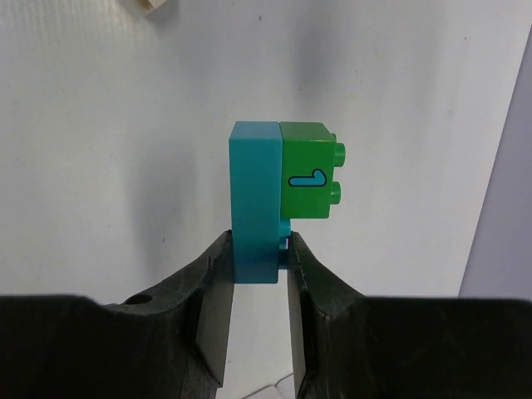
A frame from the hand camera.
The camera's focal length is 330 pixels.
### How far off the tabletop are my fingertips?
12.2cm

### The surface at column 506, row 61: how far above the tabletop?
0.0cm

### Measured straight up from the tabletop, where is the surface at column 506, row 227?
3.8cm

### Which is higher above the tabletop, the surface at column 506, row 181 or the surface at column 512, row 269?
the surface at column 512, row 269

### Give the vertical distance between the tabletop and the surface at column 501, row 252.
4.2cm

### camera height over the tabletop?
23.8cm

